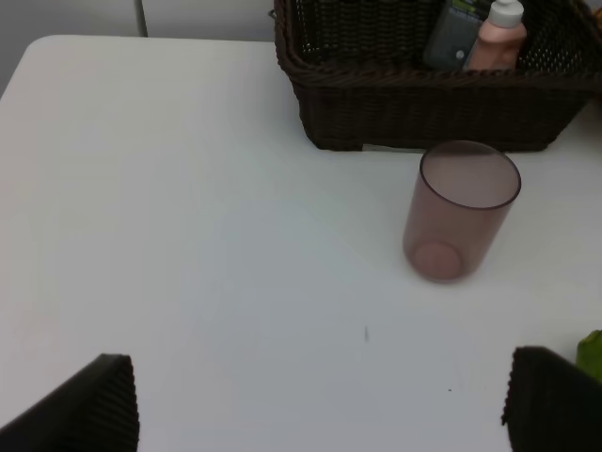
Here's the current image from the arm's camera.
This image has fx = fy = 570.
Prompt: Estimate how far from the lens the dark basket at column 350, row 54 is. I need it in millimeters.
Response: About 633 mm

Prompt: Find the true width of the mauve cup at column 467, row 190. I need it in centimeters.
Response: About 6.4 cm

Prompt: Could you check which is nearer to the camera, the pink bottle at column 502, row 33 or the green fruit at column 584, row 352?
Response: The green fruit

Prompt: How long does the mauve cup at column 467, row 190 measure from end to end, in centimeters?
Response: About 10.5 cm

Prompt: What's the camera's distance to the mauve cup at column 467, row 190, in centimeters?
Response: About 42.5 cm

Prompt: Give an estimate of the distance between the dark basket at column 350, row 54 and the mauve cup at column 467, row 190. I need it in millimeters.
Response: About 274 mm

